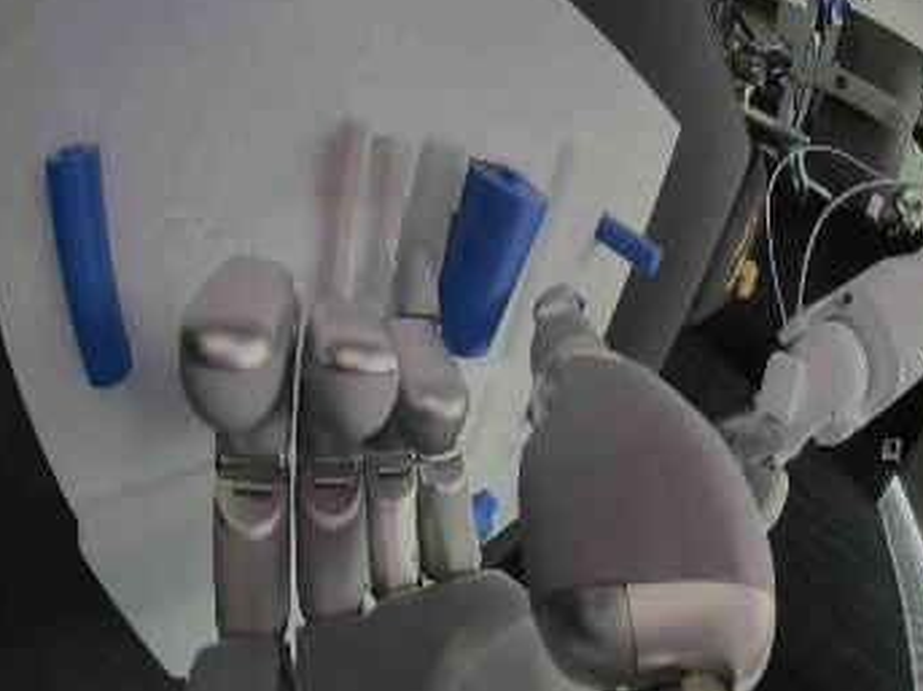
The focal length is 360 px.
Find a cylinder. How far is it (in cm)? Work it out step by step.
Position in the image: (488, 251)
Opposite edges: (445, 250), (520, 272)
Span in pixels = √((520 - 445)² + (272 - 250)²) = 78 px
Physical span ≈ 3.0 cm
Depth = focal length · physical span / span in pixels = 360 · 3.0 / 78 = 13.8 cm
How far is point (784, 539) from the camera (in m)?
1.219
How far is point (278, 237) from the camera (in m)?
0.102
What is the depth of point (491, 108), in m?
0.131
